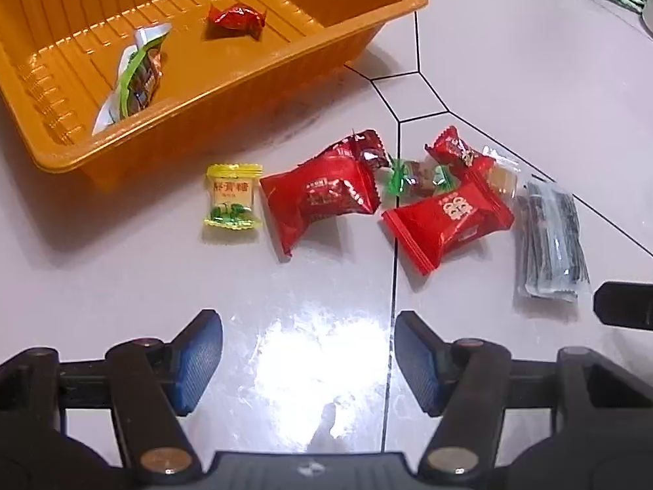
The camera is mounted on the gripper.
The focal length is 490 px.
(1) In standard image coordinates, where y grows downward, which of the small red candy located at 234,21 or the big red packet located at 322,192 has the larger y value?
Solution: the big red packet
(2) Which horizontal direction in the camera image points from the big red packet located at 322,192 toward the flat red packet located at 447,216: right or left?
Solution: right
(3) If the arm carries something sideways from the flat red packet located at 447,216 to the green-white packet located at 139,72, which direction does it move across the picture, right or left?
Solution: left
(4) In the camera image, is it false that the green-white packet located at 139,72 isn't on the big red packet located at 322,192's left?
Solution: yes
